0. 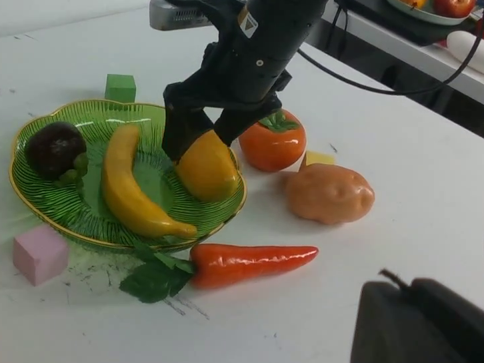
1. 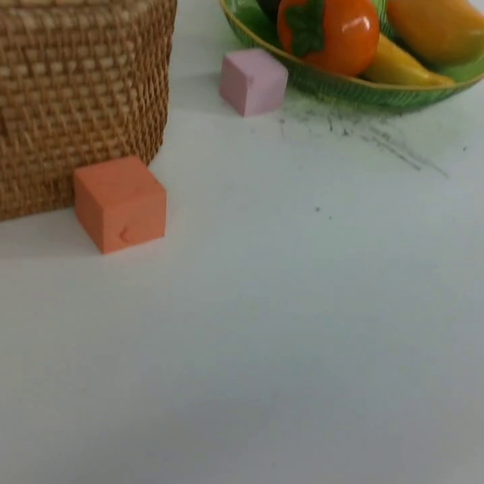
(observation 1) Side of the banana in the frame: right.
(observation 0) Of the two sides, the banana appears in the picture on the left.
